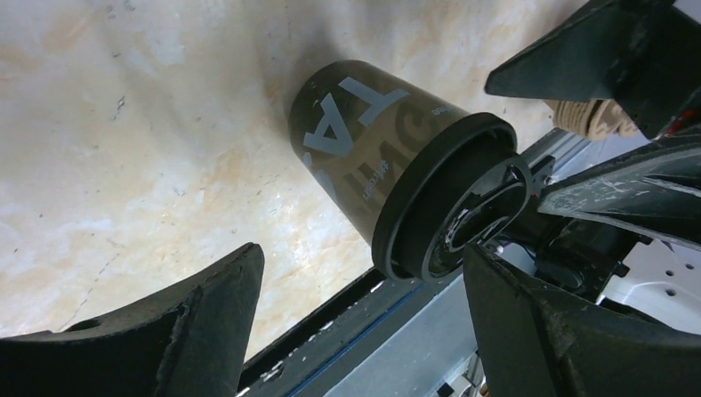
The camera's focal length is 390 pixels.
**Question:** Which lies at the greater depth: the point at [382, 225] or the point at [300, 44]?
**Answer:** The point at [300, 44]

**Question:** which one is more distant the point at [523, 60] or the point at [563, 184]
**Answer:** The point at [523, 60]

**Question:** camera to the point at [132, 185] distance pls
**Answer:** About 18.3 cm

